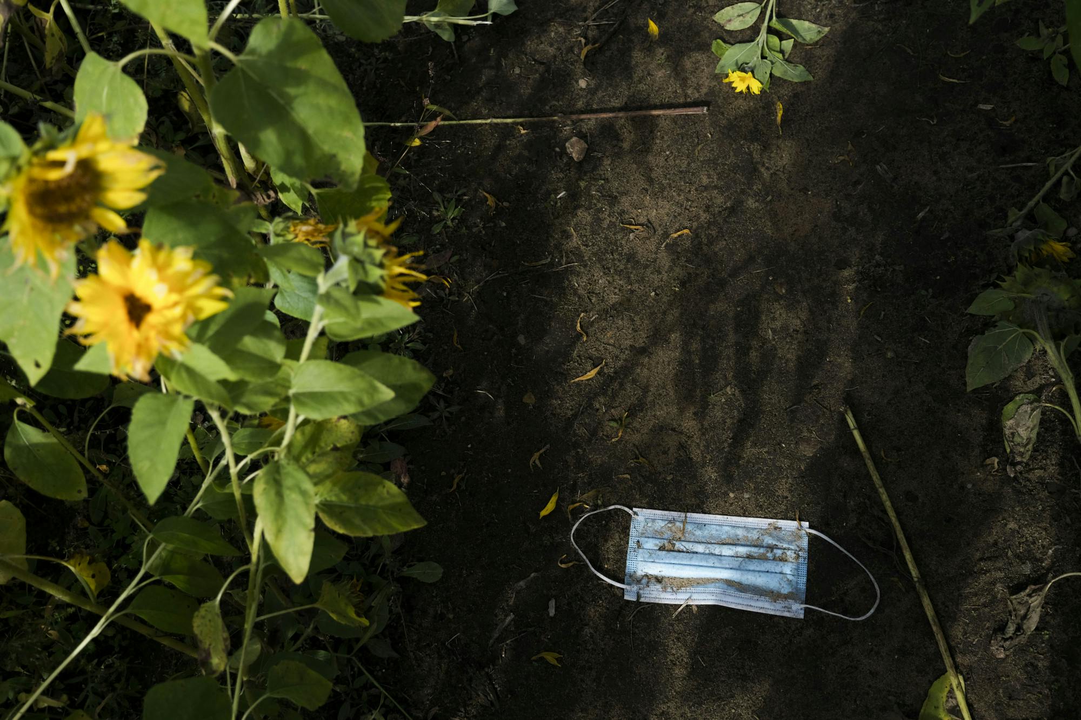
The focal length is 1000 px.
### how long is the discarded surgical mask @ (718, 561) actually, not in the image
Around 31.9 cm.

